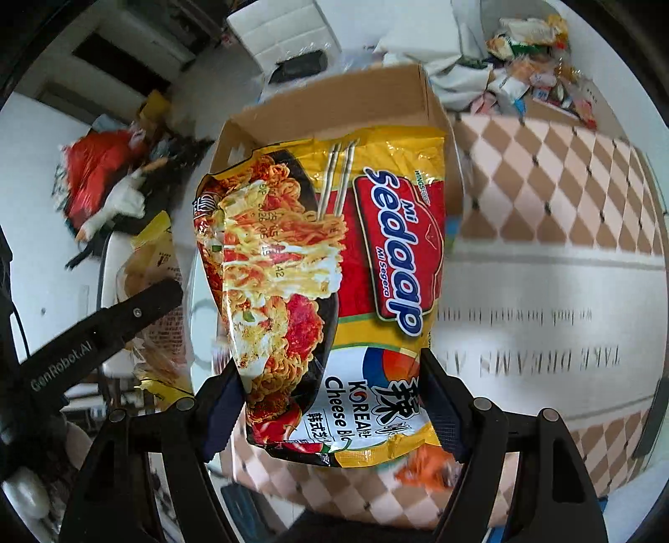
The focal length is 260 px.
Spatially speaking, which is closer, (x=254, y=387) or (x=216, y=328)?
(x=254, y=387)

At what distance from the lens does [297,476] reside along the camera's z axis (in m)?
0.34

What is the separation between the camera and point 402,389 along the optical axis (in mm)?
99

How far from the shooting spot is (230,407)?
3.37 inches

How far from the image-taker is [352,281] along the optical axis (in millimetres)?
97

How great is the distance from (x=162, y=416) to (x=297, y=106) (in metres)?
0.43

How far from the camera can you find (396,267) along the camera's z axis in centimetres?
9.9

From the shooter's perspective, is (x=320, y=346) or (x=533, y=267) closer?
(x=320, y=346)

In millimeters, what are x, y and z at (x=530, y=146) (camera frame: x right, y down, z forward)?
(312, -218, 270)

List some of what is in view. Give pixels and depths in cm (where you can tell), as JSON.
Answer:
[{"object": "checked tablecloth", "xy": [544, 176]}, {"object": "pastry packet", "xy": [155, 267], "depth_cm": 12.8}, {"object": "large Mi Sedaap noodle packet", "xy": [326, 272], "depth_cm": 9.7}]

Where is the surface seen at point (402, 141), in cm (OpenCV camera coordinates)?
(3.3, -6.9, 10.6)

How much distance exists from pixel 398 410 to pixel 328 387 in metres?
0.03

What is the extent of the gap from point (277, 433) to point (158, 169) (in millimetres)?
1910

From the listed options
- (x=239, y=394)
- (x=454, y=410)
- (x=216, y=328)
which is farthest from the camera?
(x=216, y=328)

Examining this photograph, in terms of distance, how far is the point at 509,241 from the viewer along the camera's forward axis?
27.8 cm

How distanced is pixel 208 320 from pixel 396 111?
49.6cm

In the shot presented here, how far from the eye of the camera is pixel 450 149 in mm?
218

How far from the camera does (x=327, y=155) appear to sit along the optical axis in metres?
0.10
